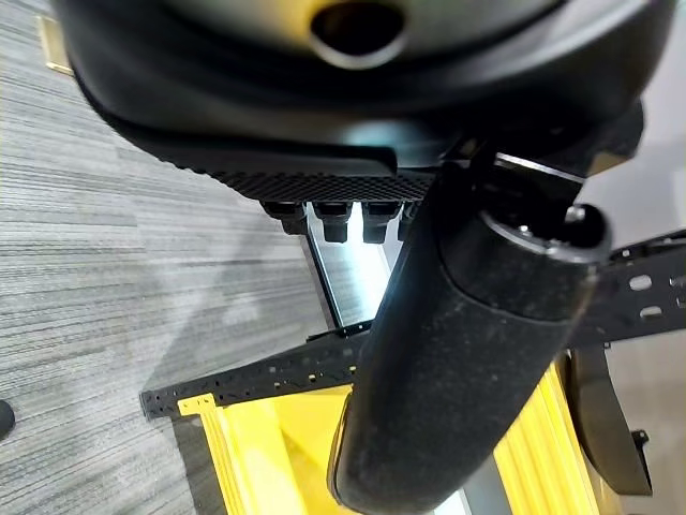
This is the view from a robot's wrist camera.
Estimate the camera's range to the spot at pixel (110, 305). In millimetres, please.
about 561 mm

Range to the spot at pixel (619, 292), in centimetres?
about 21.6 cm

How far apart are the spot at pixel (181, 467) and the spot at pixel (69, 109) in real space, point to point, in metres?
about 0.691 m

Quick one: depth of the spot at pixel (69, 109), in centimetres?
about 59.8 cm

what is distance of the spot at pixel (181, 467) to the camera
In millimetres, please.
about 570 mm

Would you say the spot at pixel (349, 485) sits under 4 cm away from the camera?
no

